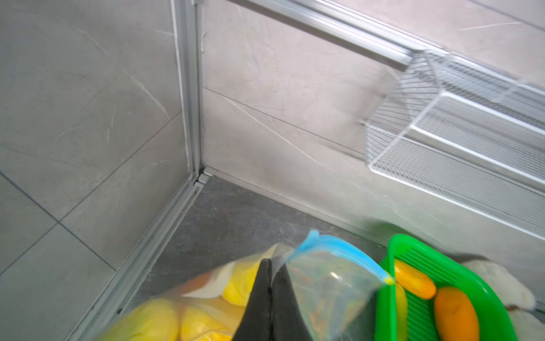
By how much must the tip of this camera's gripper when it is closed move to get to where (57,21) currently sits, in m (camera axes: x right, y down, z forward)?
(-0.209, -0.179, 0.089)

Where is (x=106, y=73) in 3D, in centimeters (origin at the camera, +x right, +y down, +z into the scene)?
(-21.4, -10.8, 24.6)

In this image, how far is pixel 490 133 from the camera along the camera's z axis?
1.060 ft

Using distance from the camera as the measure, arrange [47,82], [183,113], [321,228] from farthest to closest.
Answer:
[321,228]
[183,113]
[47,82]

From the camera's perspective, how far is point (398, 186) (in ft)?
1.465

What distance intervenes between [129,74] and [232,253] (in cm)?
36.9

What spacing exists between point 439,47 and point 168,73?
1.419 feet

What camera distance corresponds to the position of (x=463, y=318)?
0.406m

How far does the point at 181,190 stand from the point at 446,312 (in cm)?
67.3

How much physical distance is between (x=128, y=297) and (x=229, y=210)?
23.9cm

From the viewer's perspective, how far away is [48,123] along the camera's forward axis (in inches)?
7.98

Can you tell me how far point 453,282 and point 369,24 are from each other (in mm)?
583

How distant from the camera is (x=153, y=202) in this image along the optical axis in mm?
433

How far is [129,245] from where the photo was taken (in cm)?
39.6

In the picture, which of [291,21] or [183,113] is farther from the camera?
[183,113]

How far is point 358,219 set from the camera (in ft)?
1.815

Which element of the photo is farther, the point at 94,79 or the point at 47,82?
the point at 94,79

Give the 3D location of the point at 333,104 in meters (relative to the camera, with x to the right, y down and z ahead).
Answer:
(0.117, -0.103, 0.360)

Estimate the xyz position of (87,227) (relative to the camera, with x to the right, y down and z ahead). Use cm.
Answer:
(-28.2, 9.3, 29.0)

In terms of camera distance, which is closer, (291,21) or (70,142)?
(70,142)

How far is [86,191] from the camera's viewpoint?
10.65 inches

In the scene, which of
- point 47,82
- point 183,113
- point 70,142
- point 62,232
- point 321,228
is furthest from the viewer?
point 321,228

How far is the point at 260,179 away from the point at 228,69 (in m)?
0.283

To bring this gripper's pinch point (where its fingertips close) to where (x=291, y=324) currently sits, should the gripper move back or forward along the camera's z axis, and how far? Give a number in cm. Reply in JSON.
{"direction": "back", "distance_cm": 3.6}

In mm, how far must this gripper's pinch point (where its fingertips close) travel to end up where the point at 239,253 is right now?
377

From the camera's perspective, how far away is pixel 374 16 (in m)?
0.259

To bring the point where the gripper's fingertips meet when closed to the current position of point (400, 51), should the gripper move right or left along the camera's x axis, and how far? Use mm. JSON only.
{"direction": "right", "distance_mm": 178}
